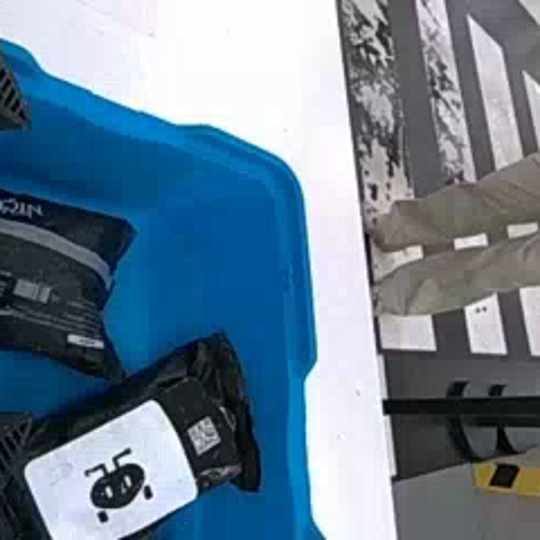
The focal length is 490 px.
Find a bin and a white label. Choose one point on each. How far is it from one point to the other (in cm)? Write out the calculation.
Bin: pixel (208, 196), depth ~ 29.0 cm
White label: pixel (111, 482), depth ~ 21.6 cm
Gap in the image plane ~ 14.4 cm
Depth gap = 29.0 - 21.6 = 7.4 cm
Straight-line distance = sqrt(gap in the image plane**2 + depth gap**2) = sqrt(14.4**2 + 7.4**2) = 16.2 cm
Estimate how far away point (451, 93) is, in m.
2.798
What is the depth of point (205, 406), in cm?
24.1
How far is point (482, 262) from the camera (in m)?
1.520
